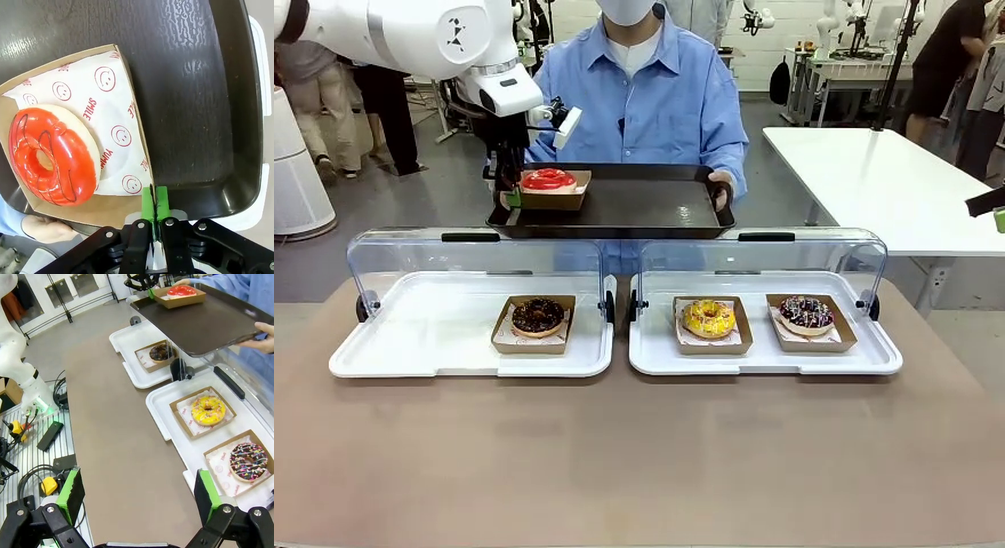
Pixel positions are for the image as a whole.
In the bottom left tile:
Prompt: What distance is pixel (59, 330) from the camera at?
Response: approx. 354.0 centimetres

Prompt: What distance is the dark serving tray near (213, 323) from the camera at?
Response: approx. 47.5 centimetres

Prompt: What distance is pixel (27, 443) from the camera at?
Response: approx. 88.4 centimetres

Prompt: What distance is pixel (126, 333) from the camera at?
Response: approx. 96.5 centimetres

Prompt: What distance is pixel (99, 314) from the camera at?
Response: approx. 348.4 centimetres

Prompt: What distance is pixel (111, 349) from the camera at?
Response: approx. 91.5 centimetres

